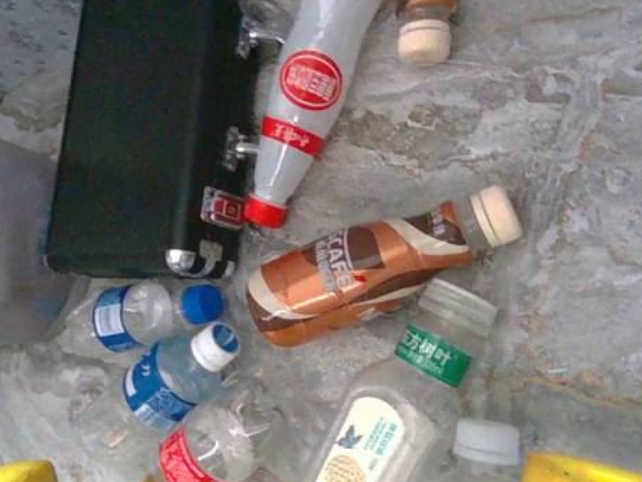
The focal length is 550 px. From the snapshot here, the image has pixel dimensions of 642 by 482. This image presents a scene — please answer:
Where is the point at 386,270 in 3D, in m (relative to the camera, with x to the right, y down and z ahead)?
(0.036, 0.017, 0.309)

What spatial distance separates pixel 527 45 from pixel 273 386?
0.280m

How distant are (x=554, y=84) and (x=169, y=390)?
31.6cm

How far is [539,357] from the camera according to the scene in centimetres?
29.8

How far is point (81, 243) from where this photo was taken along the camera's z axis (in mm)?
468

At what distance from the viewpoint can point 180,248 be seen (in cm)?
39.4

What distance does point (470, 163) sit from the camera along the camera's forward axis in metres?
0.344

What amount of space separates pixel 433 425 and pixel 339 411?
0.052 meters

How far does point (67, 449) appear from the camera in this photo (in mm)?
535

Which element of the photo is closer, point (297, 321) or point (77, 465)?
point (297, 321)

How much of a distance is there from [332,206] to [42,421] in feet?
1.392

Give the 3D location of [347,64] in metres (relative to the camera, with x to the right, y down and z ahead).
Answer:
(0.017, -0.120, 0.383)

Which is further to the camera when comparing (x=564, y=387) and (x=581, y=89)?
(x=581, y=89)

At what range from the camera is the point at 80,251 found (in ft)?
1.531

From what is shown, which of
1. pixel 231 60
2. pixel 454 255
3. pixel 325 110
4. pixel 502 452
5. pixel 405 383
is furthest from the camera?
pixel 231 60

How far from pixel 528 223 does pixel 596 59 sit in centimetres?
9.6

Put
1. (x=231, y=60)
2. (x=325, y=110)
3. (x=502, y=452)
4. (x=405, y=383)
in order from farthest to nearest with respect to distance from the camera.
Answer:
(x=231, y=60), (x=325, y=110), (x=405, y=383), (x=502, y=452)

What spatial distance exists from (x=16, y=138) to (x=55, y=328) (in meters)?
0.323

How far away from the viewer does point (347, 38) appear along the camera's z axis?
1.239ft

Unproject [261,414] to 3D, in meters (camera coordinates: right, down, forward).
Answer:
(-0.038, 0.110, 0.337)

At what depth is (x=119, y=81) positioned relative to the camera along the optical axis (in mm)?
480

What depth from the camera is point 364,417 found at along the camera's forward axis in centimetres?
28.4

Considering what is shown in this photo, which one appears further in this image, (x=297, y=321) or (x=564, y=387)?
(x=297, y=321)
